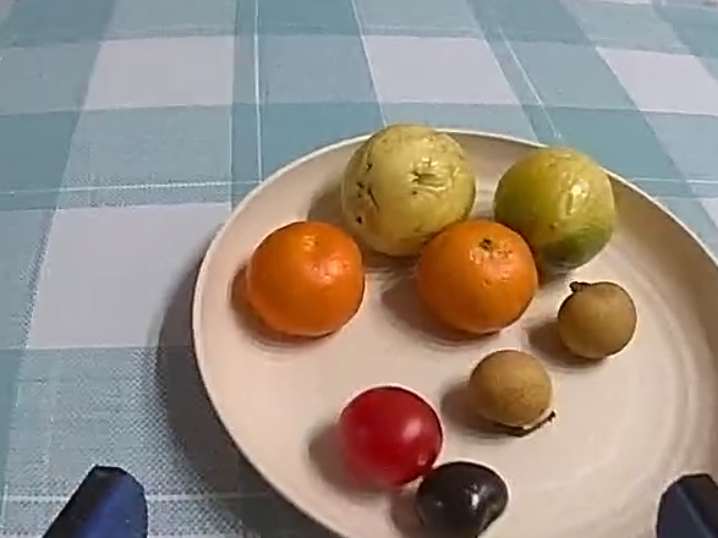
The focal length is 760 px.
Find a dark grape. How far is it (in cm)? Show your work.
Location: (461, 505)
Edges: (422, 536), (489, 470)
Apparent size = √((489 − 422)² + (536 − 470)²) = 94 px
Physical size ≈ 2.7 cm
Depth = focal length × physical size ÷ apparent size = 760 × 2.7 ÷ 94 = 21.8 cm
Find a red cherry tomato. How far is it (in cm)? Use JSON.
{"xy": [388, 438], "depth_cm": 21.1}
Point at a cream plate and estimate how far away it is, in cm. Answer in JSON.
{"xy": [635, 451], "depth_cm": 24.4}
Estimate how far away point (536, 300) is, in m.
0.289
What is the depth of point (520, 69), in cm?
42.5
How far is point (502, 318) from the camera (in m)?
0.258
